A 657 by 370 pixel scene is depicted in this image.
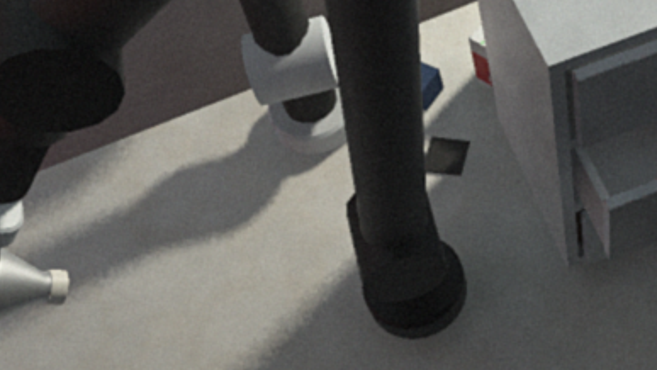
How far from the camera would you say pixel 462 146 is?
1.07 meters

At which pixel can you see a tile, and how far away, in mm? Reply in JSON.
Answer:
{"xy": [447, 155], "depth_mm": 1073}

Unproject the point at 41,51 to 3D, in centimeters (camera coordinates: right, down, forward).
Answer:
(-16.9, -8.0, 59.4)

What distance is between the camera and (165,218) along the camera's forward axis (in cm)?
113.2

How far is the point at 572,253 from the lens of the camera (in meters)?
0.94

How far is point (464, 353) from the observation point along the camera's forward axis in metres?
0.95

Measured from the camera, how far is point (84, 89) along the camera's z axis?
0.63 metres

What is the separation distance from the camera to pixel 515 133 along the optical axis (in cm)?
99.0

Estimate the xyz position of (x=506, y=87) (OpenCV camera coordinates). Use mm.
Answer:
(179, -98, 930)

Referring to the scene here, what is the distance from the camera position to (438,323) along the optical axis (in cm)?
94.8

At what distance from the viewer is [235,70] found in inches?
63.28
